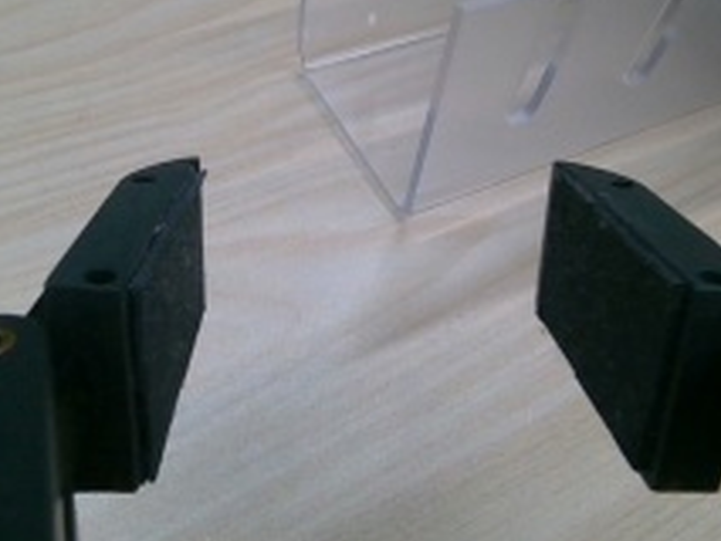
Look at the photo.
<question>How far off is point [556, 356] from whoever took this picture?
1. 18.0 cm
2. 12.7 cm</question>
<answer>1. 18.0 cm</answer>
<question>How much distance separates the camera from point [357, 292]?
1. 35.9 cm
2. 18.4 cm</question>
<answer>2. 18.4 cm</answer>
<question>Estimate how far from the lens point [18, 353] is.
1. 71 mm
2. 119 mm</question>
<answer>1. 71 mm</answer>
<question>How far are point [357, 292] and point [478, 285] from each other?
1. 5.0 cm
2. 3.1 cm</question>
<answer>2. 3.1 cm</answer>
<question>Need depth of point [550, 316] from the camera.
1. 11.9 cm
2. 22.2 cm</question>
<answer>1. 11.9 cm</answer>
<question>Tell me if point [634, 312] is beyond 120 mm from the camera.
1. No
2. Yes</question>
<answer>1. No</answer>
